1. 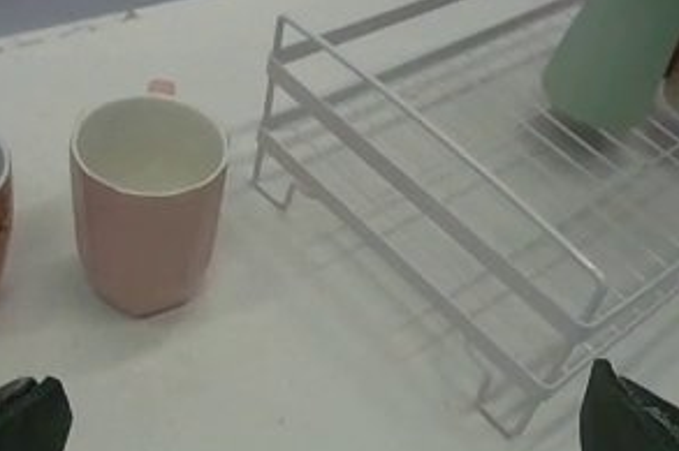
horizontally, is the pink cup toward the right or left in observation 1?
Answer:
left
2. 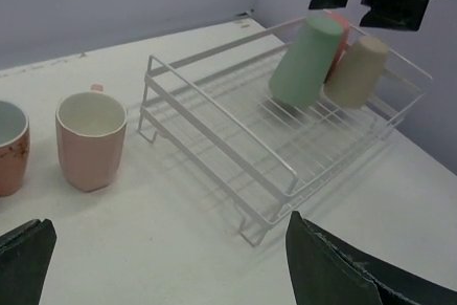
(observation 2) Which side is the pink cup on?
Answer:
left
